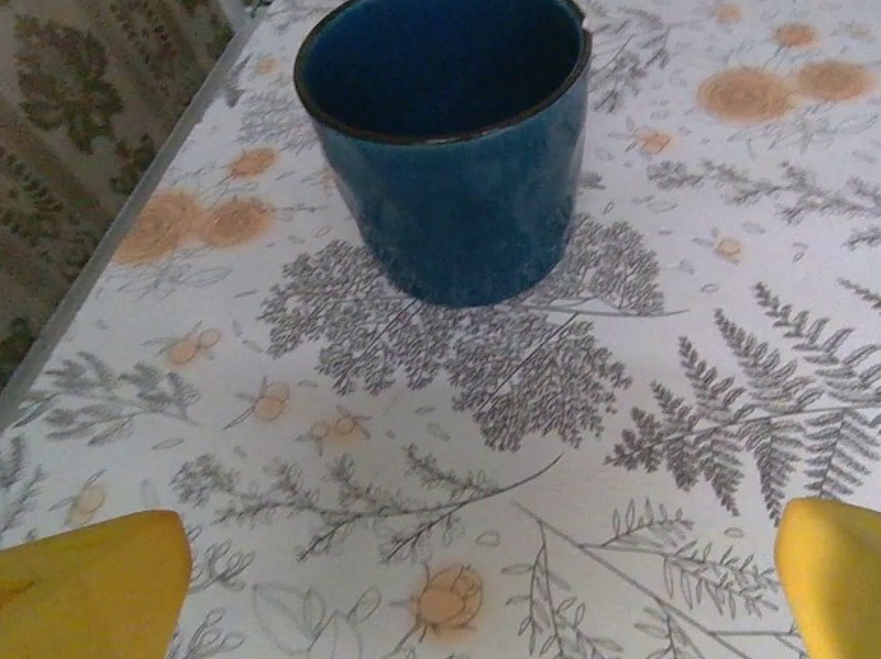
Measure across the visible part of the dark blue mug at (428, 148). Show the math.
Actual size: about 7.9 cm
Endpoints: (340, 187), (585, 80)
Size in pixels = sqrt((585 - 340)^2 + (187 - 80)^2) = 267 px
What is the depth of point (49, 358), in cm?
24.0
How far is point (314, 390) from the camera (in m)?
0.22
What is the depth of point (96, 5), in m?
0.33
